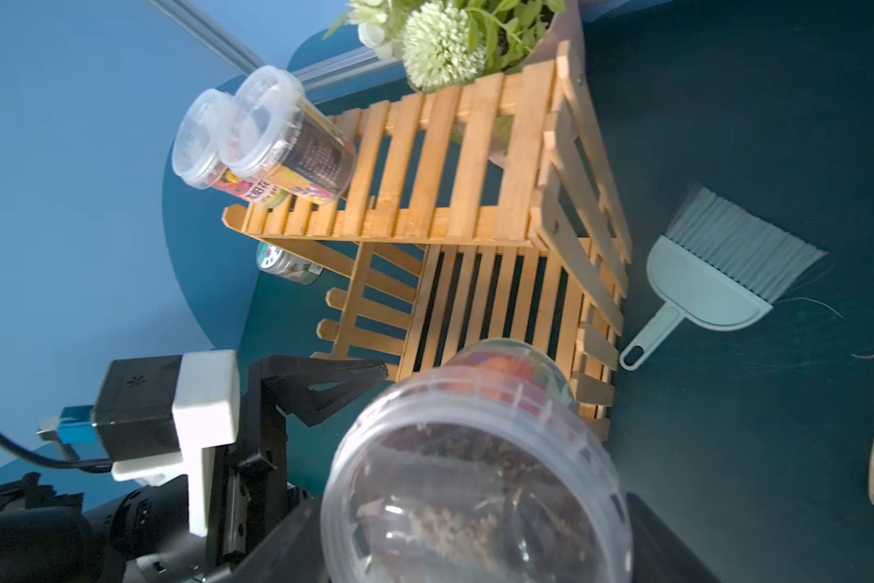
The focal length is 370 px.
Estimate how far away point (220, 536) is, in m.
0.186
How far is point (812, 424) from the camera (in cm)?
32.7
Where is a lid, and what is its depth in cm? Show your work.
Pixel: (260, 136)
Edges: (249, 178), (276, 68)
Span in the image = sqrt((276 - 249)**2 + (178 - 68)**2) = 113 px
True span ~ 6.7 cm
Depth = focal length * true span / span in the image = 370 * 6.7 / 113 = 21.9 cm
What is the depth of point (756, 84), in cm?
40.8
